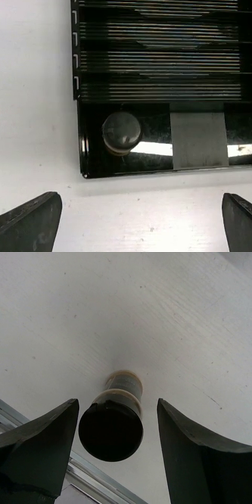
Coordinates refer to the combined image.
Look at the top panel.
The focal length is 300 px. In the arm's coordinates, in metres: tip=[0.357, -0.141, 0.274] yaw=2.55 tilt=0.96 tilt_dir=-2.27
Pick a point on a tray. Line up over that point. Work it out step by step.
Tray: pixel (164, 56)
Going straight down, the gripper lands at: (118, 190)
Gap right in the picture ≈ 0.059 m
Gap up in the picture ≈ 0.183 m
Picture right, in the arm's axes = (cos(yaw), sin(yaw)) = (cos(2.55), sin(2.55)) = (-0.830, 0.558)
Picture up, in the arm's axes = (-sin(yaw), cos(yaw)) = (-0.558, -0.830)
Move = gap right × picture right + gap up × picture up = 0.059 × (-0.830, 0.558) + 0.183 × (-0.558, -0.830) = (-0.151, -0.119) m
Target = tip + move = (0.357, -0.141) + (-0.151, -0.119) = (0.206, -0.260) m
Distance to move = √((-0.151)² + (-0.119)²) = 0.192 m
Lined up to begin with (within 0.02 m)? 0.192 ≥ 0.02, so no
